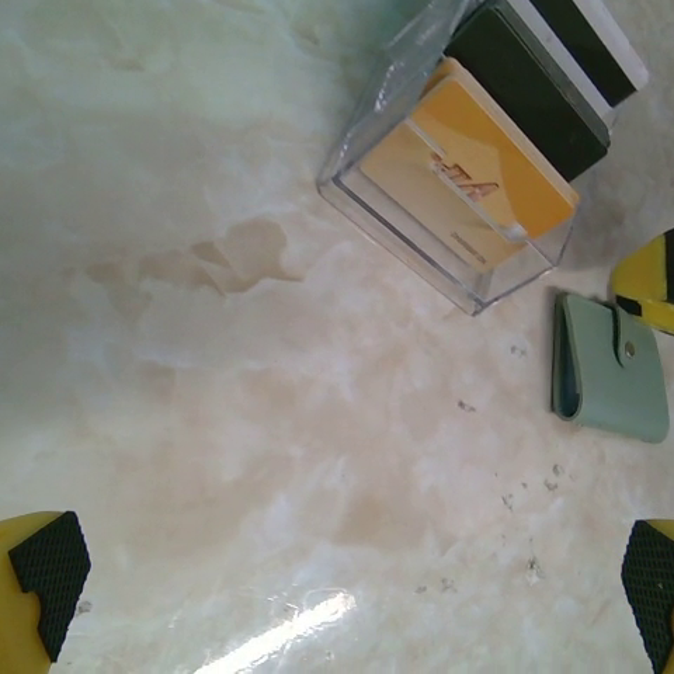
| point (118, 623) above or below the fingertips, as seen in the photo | below |
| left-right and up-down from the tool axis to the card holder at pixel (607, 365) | 14.8 cm to the right and 8.2 cm down |
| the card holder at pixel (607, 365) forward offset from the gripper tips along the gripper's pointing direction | 21.5 cm |
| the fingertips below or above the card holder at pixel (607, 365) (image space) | below |
